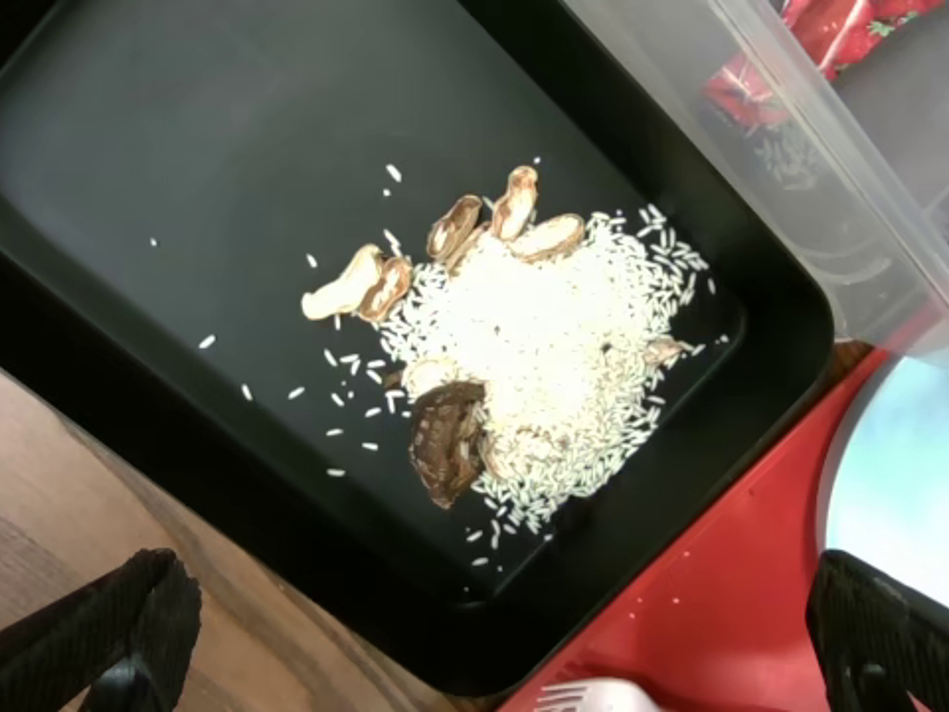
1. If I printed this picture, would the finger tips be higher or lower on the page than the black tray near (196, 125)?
lower
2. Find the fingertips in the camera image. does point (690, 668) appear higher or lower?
lower
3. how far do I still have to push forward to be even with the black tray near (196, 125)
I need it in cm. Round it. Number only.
15
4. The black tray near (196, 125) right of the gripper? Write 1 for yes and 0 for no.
0
